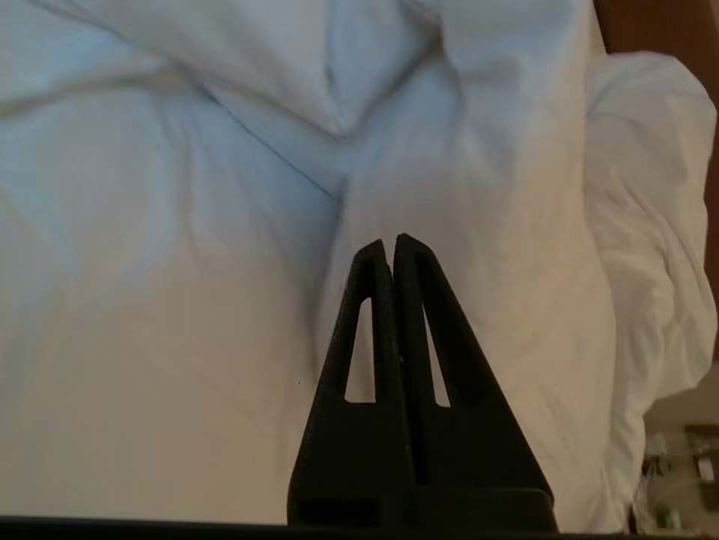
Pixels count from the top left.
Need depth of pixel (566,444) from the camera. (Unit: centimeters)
42.8 centimeters
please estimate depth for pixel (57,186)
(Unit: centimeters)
19.2 centimeters
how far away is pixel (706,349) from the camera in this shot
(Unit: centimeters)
77.4 centimeters
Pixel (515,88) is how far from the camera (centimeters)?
18.3 centimeters
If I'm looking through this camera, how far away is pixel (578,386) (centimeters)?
42.5 centimeters
